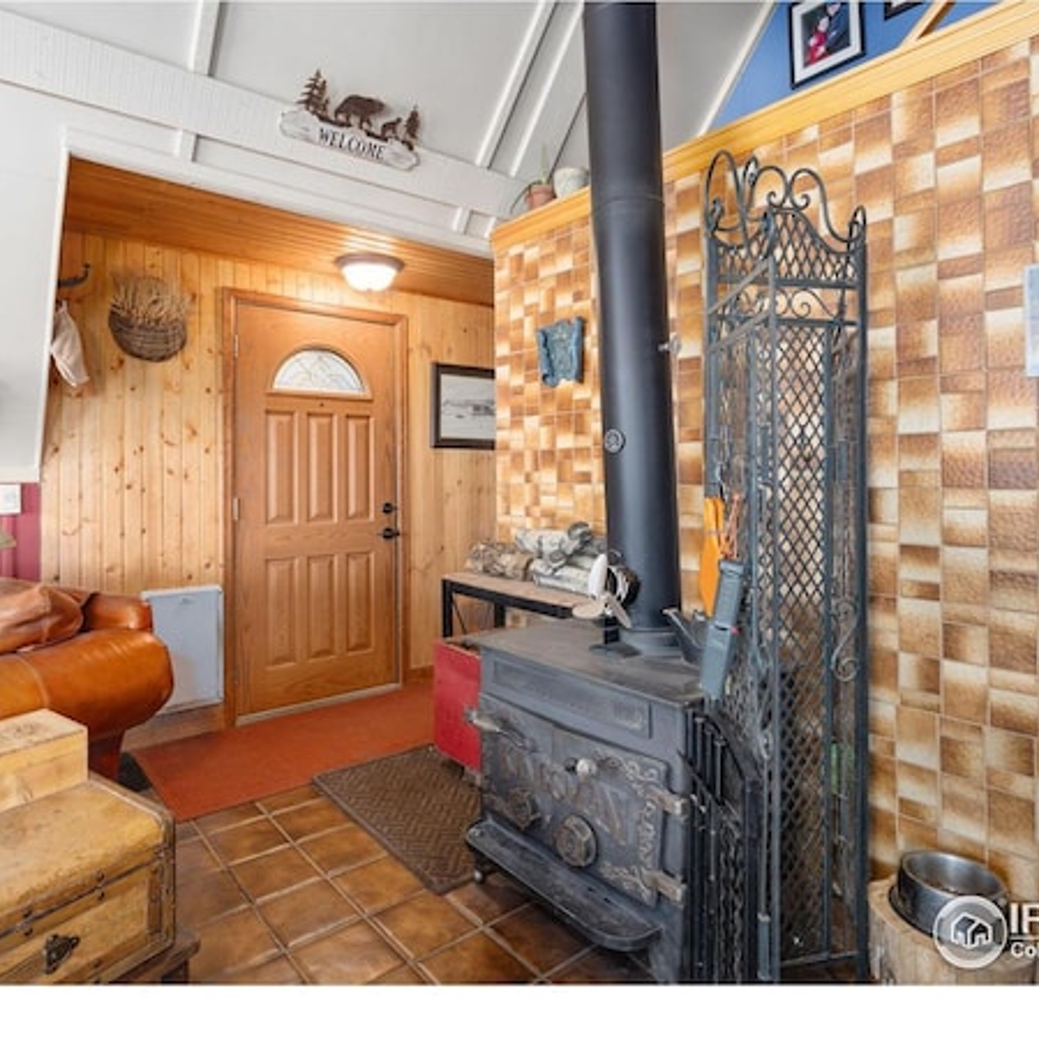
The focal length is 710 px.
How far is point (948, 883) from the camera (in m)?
1.541
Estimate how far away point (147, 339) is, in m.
3.148
